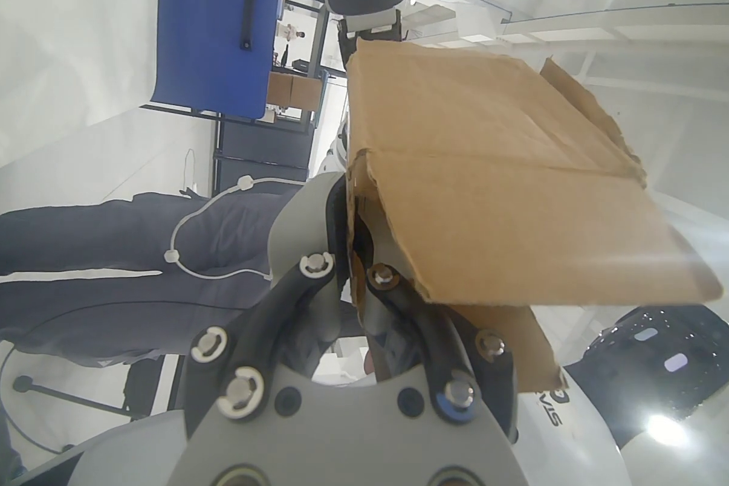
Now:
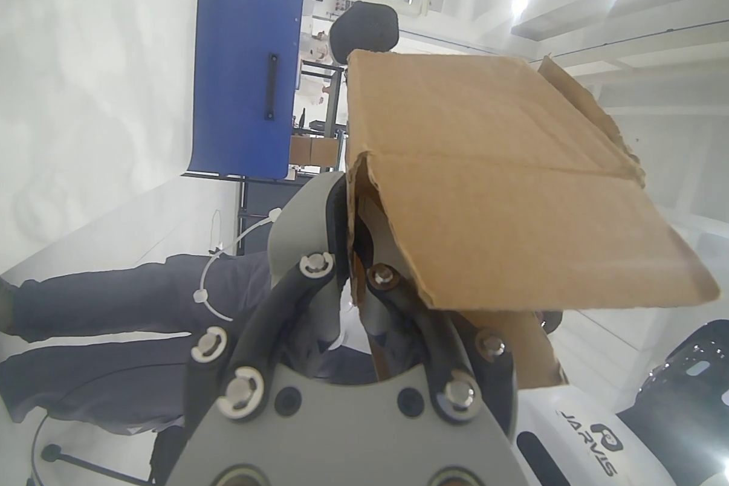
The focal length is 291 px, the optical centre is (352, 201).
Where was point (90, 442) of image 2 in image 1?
[62, 373]
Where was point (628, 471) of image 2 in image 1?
[572, 422]
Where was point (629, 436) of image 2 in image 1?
[576, 390]
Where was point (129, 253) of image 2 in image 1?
[95, 189]
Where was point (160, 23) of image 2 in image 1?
out of view
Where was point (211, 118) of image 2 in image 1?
[179, 42]
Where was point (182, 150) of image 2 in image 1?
[145, 77]
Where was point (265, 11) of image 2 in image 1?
out of view
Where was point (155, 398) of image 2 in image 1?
[125, 333]
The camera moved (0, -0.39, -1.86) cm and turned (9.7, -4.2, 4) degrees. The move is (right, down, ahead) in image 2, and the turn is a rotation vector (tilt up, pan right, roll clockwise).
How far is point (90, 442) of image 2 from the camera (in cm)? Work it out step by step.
In image 1: (62, 373)
Lens distortion: too large to triangulate
Depth ≈ 113.9 cm
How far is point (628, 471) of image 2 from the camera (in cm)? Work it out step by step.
In image 1: (572, 422)
Lens distortion: too large to triangulate
Depth ≈ 24.9 cm
